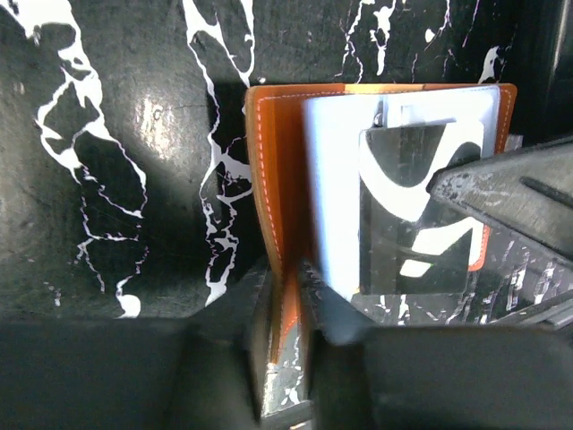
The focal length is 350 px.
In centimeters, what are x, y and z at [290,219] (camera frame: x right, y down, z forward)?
(0.1, 0.1, 13.3)

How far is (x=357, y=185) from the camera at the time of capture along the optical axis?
5.76 inches

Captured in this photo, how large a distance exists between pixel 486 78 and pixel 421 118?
0.272 ft

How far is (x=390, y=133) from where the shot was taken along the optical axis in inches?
5.74

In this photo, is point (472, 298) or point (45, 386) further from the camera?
point (472, 298)

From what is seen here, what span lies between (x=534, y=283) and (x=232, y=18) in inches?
14.05

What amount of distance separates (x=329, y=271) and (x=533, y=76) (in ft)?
0.517

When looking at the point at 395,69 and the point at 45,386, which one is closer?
the point at 45,386

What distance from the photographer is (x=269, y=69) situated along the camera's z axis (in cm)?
12.6

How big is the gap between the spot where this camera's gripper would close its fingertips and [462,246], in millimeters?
90

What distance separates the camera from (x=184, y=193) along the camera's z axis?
0.123 meters

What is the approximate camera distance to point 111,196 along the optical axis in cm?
11.1

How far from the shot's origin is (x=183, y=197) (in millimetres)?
124

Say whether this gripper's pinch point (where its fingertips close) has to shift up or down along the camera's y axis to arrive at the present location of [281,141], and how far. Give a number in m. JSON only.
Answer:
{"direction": "up", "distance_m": 0.047}

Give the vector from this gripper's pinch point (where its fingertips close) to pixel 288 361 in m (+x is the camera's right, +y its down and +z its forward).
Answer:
(0.002, 0.054, 0.029)

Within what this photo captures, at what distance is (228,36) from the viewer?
0.115 meters

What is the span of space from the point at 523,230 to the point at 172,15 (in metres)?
0.160

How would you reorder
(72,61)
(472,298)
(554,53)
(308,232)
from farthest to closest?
(472,298)
(554,53)
(308,232)
(72,61)

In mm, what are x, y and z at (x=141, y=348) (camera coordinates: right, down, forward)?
(-14, 12, 33)

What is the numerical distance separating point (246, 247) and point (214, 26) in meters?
0.081

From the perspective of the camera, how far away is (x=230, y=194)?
0.437 ft

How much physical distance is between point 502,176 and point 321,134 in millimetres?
83

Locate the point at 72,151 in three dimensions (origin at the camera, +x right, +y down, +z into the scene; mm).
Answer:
(-63, -20, 102)

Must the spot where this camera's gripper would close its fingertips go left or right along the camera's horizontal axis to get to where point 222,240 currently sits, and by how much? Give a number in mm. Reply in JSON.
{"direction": "left", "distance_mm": 24}

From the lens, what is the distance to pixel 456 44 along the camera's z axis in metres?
0.175

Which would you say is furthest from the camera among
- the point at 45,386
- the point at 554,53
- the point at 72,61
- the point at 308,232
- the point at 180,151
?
the point at 554,53

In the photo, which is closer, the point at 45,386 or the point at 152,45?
the point at 45,386
